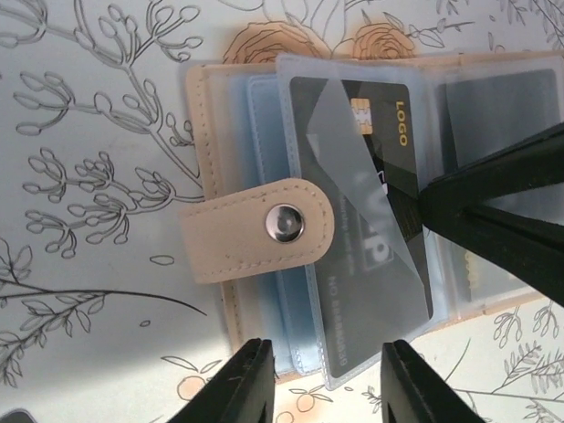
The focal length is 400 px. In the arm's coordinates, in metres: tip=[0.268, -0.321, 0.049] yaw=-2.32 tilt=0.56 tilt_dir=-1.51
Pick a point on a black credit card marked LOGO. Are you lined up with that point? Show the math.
Black credit card marked LOGO: pixel (391, 147)
Spot straight below the gripper: (288, 323)
Gap right in the picture ≈ 0.035 m
Gap up in the picture ≈ 0.056 m
Picture right, in the arm's axes = (cos(yaw), sin(yaw)) = (cos(-2.32), sin(-2.32)) = (-0.681, -0.732)
Picture up, in the arm's axes = (-sin(yaw), cos(yaw)) = (0.732, -0.681)
Move = gap right × picture right + gap up × picture up = 0.035 × (-0.681, -0.732) + 0.056 × (0.732, -0.681) = (0.017, -0.064) m
New position = tip + move = (0.268, -0.321) + (0.017, -0.064) = (0.285, -0.385) m
Length of the move = √(0.017² + (-0.064)²) = 0.066 m
Lined up (within 0.02 m)? 0.066 ≥ 0.02, so no
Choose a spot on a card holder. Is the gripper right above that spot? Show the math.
Card holder: pixel (254, 229)
Spot straight below the gripper: (288, 323)
Gap right in the picture ≈ -0.014 m
Gap up in the picture ≈ 0.032 m
Picture right, in the arm's axes = (cos(yaw), sin(yaw)) = (cos(-2.32), sin(-2.32)) = (-0.681, -0.732)
Picture up, in the arm's axes = (-sin(yaw), cos(yaw)) = (0.732, -0.681)
Move = gap right × picture right + gap up × picture up = -0.014 × (-0.681, -0.732) + 0.032 × (0.732, -0.681) = (0.033, -0.012) m
New position = tip + move = (0.268, -0.321) + (0.033, -0.012) = (0.301, -0.333) m
Length of the move = √(0.033² + (-0.012)²) = 0.035 m
Lined up (within 0.02 m)? 0.035 ≥ 0.02, so no
